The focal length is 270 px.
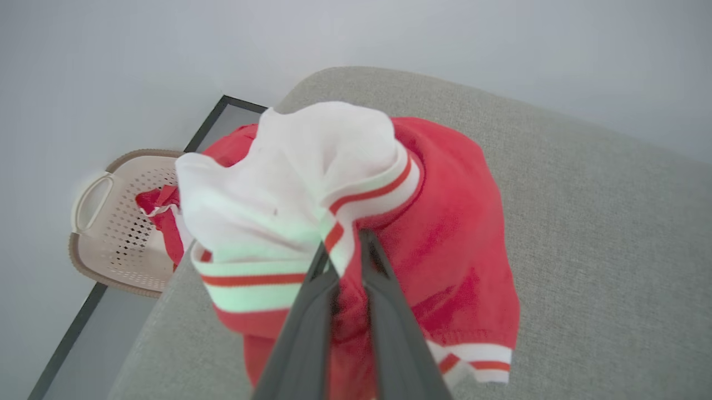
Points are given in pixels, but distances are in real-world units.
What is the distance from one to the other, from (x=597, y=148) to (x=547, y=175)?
0.063 metres

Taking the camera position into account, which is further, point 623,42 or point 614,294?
point 623,42

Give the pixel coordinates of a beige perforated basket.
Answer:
[106, 244]

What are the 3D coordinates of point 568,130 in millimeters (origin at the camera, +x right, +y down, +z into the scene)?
(193, -56, 240)

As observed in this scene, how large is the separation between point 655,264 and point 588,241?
5.0 cm

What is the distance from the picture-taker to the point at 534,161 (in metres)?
0.225

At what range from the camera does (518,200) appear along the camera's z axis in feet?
0.686

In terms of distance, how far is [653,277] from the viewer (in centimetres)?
18.1

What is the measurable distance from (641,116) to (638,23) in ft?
0.455

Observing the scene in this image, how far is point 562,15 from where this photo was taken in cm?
28.6

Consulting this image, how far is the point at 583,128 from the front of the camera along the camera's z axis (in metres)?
0.241

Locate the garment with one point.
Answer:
(445, 233)

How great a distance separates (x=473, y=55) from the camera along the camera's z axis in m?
0.374

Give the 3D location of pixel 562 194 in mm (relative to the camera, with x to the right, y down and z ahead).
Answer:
(163, 1, 211)

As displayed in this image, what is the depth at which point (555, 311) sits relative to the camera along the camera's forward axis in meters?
0.175

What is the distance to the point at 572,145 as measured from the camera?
0.232 meters

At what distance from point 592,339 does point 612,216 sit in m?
0.095

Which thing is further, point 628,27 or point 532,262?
point 628,27
